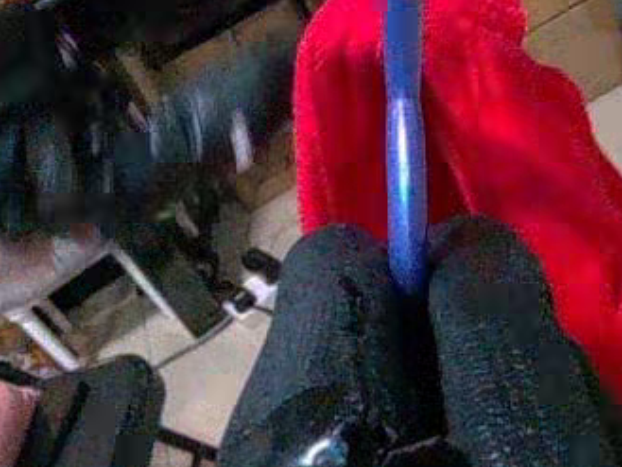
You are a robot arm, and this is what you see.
From where this photo was taken, how far away is pixel [161, 276]? Answer in centimetres. Just the number. -> 148.0
From where this photo was taken, how far away is pixel [566, 350]? Answer in centimetres. Just the number. -> 6.7
From where this photo was taken, how far away is pixel [195, 307]? Answer in centimetres. Just the number. -> 151.1
